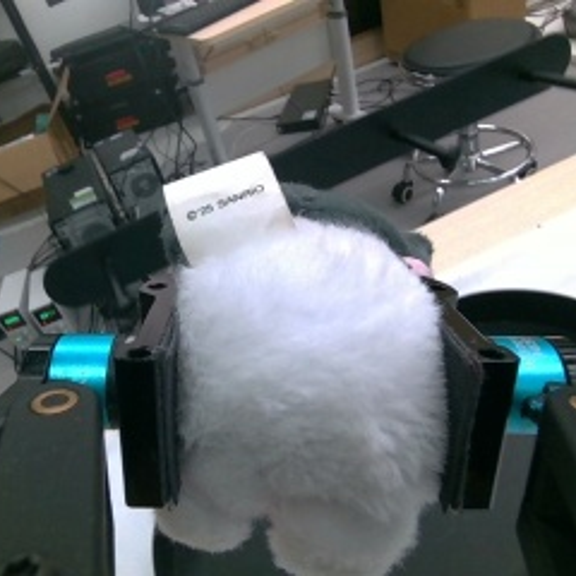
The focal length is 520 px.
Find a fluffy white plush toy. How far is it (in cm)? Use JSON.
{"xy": [308, 361], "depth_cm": 7.7}
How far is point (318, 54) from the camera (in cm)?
191.9
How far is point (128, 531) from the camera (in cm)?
30.6
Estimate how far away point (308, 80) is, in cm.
246.6
